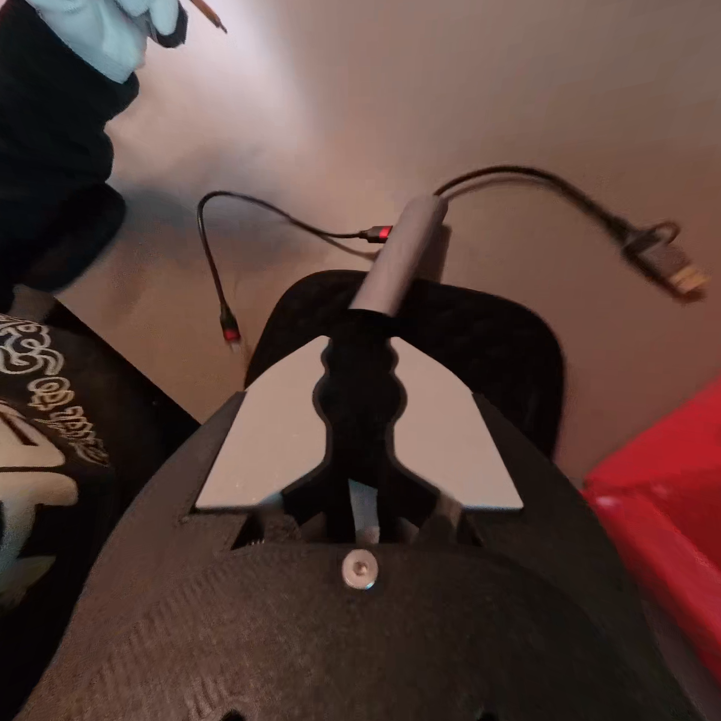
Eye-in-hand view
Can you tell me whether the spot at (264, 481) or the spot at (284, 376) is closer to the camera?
The spot at (264, 481)
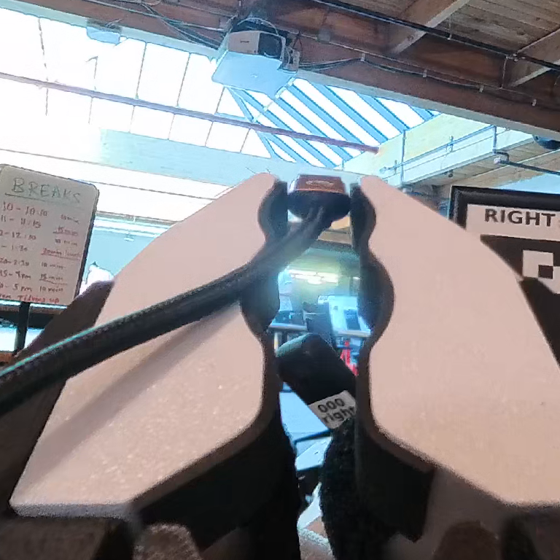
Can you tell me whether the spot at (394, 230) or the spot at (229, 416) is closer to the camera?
The spot at (229, 416)
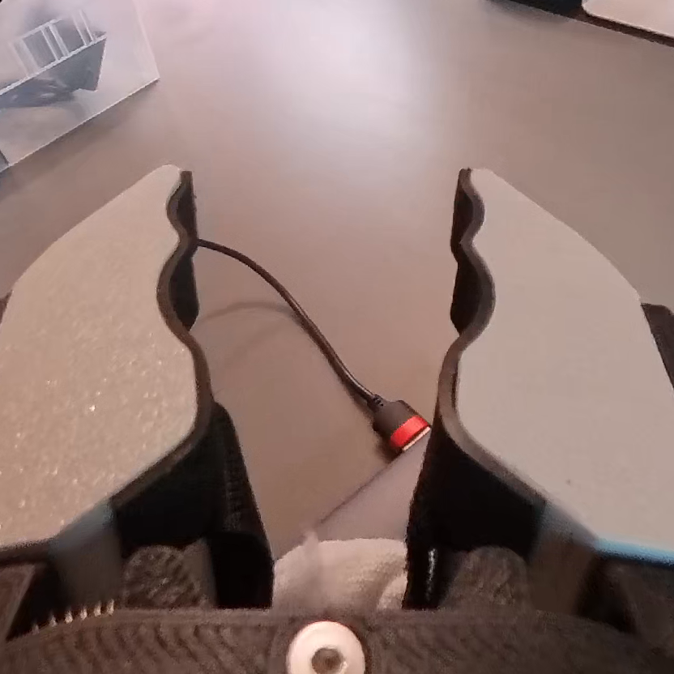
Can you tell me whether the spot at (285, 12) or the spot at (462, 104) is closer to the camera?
The spot at (462, 104)
